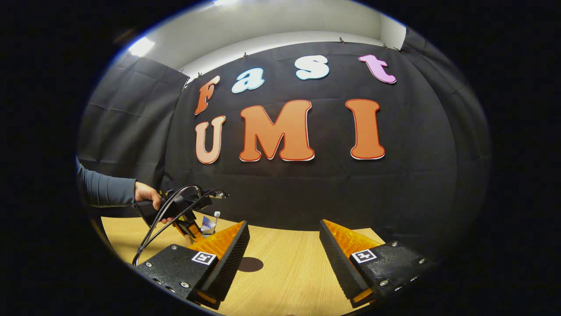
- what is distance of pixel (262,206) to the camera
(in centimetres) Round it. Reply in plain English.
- Approximately 65 cm.
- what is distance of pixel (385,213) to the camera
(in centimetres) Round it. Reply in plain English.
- Approximately 46 cm.
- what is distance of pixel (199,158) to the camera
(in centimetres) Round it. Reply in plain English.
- Approximately 81 cm.
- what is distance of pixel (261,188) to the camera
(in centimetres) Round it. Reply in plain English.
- Approximately 65 cm.
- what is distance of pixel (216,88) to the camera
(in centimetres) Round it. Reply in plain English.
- Approximately 80 cm.
